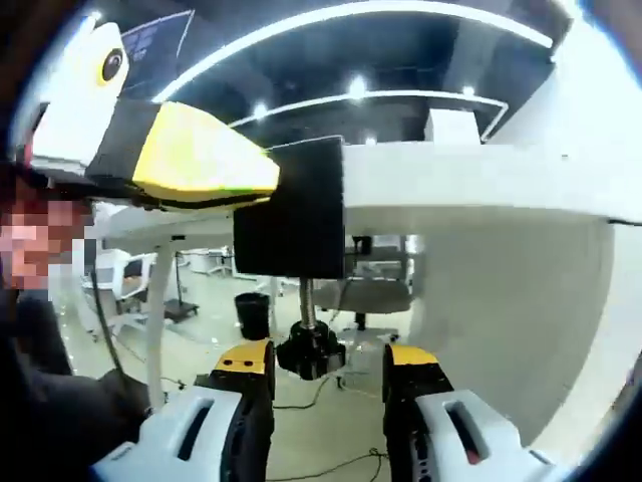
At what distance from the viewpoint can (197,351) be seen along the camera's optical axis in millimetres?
1017

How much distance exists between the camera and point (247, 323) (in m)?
1.290

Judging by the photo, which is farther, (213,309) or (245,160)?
(213,309)

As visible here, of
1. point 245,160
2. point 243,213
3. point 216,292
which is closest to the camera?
point 245,160

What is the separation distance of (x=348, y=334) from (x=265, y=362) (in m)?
1.264

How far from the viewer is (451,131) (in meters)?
2.824

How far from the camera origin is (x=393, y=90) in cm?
265.5

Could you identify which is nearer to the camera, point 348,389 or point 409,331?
point 348,389

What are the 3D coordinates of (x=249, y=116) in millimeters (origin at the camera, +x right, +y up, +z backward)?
(-1545, 2330, -3307)

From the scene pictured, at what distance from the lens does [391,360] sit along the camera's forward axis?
7.9cm

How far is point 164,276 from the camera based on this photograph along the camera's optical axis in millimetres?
480

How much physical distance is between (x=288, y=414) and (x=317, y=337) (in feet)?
2.887

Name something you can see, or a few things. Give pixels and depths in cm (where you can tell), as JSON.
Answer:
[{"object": "screw", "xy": [305, 305], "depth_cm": 10.4}, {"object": "desk", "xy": [482, 170]}, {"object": "clamp", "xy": [310, 351], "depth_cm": 9.3}]

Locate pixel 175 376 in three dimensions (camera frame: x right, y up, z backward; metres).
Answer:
(-0.836, -0.729, -0.721)

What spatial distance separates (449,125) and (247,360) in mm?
3994

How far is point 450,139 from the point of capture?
2.851 meters

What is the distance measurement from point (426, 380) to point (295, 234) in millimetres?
76

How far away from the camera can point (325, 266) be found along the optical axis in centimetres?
7.4
